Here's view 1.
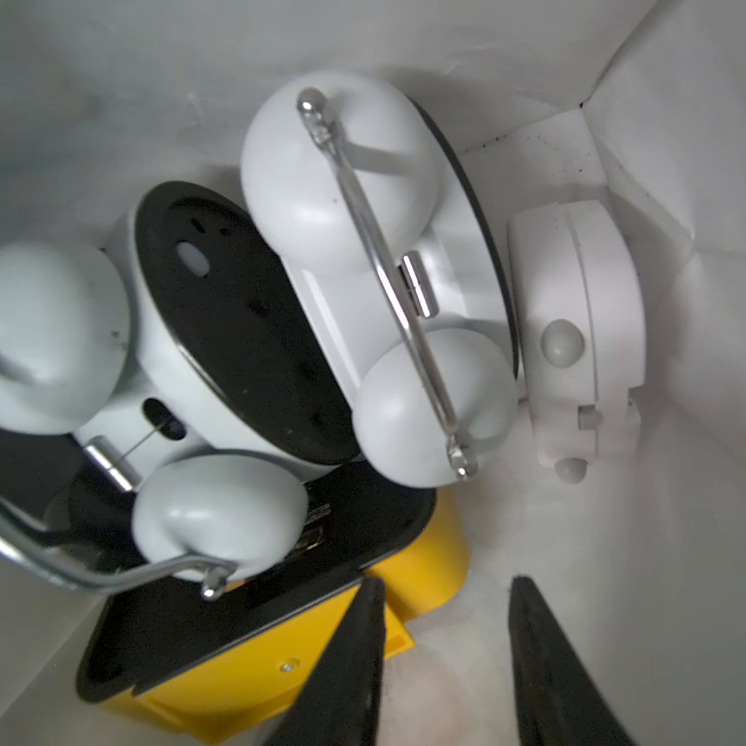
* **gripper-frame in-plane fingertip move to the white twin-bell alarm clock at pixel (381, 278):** left: 14 millimetres; up: 60 millimetres
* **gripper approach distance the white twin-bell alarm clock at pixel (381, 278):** 36 millimetres
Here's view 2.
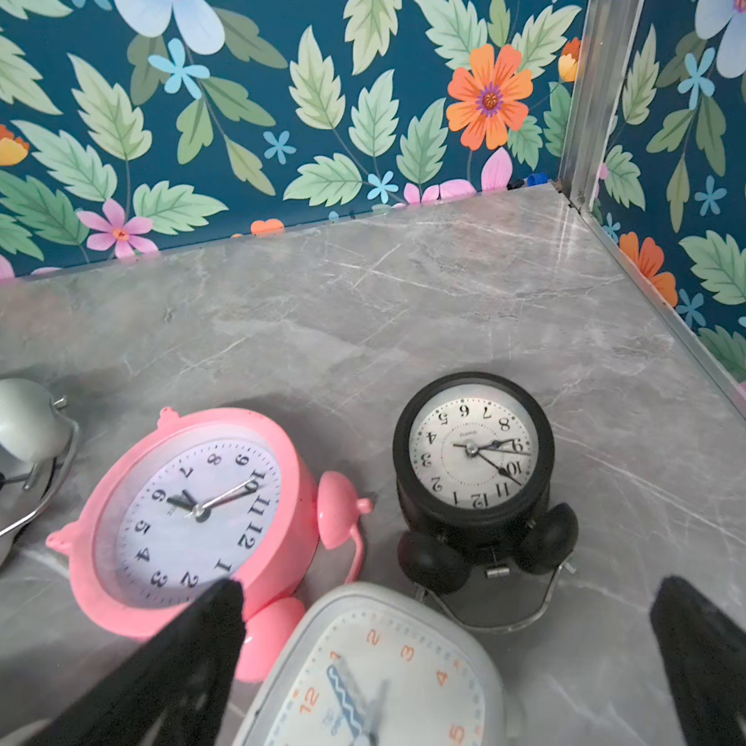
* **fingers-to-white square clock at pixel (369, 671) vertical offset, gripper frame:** down: 76 millimetres
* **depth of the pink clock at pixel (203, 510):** 211 millimetres
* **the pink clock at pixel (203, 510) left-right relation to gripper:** left
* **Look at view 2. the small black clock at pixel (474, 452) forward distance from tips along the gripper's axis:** 111 millimetres
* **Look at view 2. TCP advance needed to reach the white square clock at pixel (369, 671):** 28 millimetres
